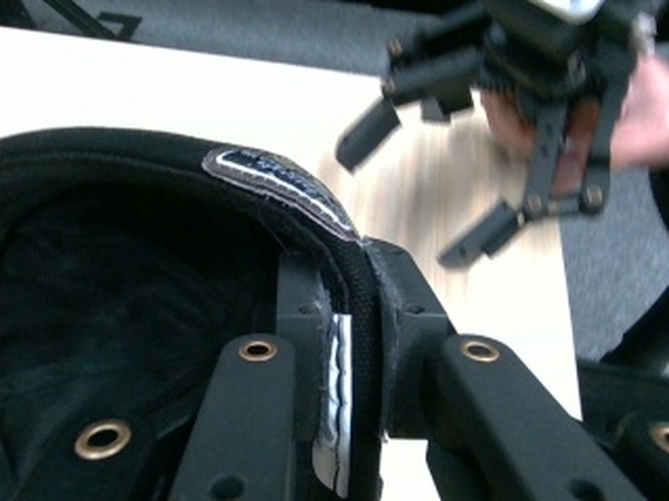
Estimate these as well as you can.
Quick one: depth of the spot at pixel [309, 45]? about 142.5cm
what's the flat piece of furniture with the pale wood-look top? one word Table
Can you tell me whether the spot at pixel [124, 89] or the white inner tag located at [336, 407] is closer to the camera? the white inner tag located at [336, 407]
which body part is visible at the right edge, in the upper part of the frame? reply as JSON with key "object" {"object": "hand"}
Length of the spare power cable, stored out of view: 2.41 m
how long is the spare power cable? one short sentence The spare power cable is 2.41 m long.
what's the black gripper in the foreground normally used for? It's used for grasping and holding objects.
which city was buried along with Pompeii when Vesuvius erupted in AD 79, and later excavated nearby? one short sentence Herculaneum was also buried by the eruption of Vesuvius in AD 79.
